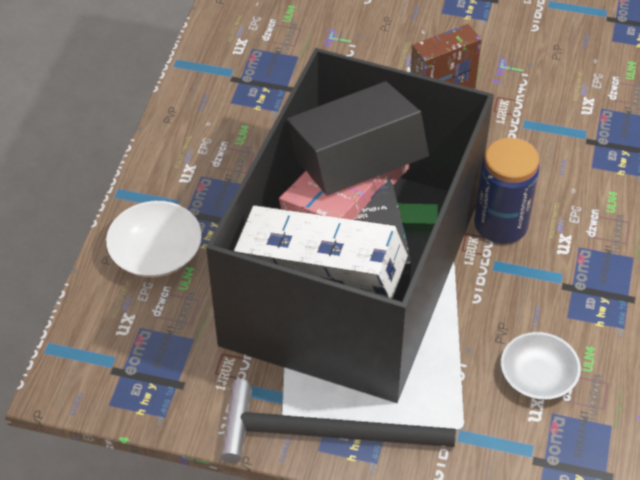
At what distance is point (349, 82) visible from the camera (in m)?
1.868

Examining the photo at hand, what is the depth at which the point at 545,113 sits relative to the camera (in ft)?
6.807

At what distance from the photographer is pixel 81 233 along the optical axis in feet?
8.927

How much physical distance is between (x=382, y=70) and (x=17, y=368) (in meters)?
1.073

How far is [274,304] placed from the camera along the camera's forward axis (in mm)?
1670

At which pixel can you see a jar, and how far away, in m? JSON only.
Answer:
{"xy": [506, 190], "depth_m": 1.814}

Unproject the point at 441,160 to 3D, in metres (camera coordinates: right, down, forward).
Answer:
(0.177, -0.116, 1.922)

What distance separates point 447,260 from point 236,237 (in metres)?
0.302

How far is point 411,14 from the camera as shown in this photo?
221.8cm

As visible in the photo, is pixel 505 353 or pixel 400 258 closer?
pixel 400 258

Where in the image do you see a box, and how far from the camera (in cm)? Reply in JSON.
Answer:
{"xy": [326, 248], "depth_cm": 163.6}

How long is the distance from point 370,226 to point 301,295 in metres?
0.121

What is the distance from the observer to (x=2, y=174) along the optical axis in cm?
282.2

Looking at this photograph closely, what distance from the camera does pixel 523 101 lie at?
6.861 ft

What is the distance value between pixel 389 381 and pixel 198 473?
2.537ft

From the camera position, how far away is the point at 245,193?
67.08 inches

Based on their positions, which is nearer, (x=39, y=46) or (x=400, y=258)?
(x=400, y=258)

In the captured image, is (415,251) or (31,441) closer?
(415,251)

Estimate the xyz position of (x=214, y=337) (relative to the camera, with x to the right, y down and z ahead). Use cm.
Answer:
(-14.5, 13.4, 181.4)
